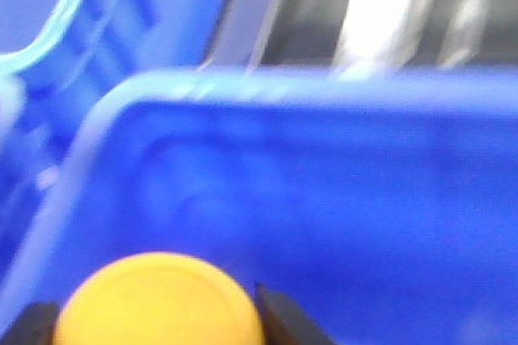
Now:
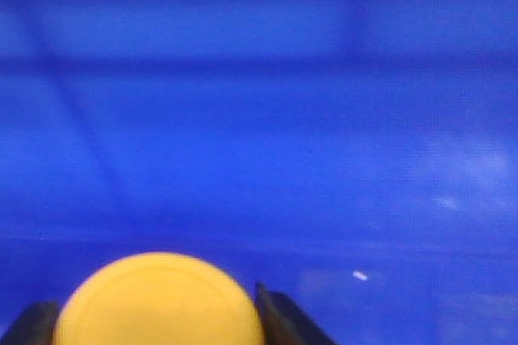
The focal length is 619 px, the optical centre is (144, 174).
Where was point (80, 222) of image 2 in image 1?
[400, 265]
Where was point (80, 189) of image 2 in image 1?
[413, 241]
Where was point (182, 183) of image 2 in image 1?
[503, 245]
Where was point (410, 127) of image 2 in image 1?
out of view
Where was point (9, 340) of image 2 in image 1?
on the gripper
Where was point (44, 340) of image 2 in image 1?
on the gripper
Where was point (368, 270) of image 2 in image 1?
out of view
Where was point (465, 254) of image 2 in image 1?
out of view
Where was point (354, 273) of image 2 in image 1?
out of view
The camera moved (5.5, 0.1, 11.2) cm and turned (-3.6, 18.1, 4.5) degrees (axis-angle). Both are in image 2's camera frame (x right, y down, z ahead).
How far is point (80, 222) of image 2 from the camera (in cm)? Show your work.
Match in image 1: (400, 265)
Lens distortion: small
Corrected for the turn = (400, 265) rotated by (3.6, -18.1, -4.5) degrees = (195, 209)
Disparity in x = 195 − 80 = 115 px
Pixels from centre = 195 − 144 = 51 px
Depth = (focal length × move right − pixels from centre × move ahead) ÷ disparity = (619 × 5.5 − 51 × 11.2) ÷ 115 = (3404.5 − 571.2) ÷ 115 = 2833.3 ÷ 115 = 24.6 cm
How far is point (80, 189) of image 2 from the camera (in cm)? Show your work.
Match in image 1: (413, 241)
Lens distortion: small
Corrected for the turn = (413, 241) rotated by (3.6, -18.1, -4.5) degrees = (204, 186)
Disparity in x = 204 − 80 = 124 px
Pixels from centre = 204 − 144 = 60 px
Depth = (focal length × move right − pixels from centre × move ahead) ÷ disparity = (619 × 5.5 − 60 × 11.2) ÷ 124 = (3404.5 − 672) ÷ 124 = 2732.5 ÷ 124 = 22.0 cm
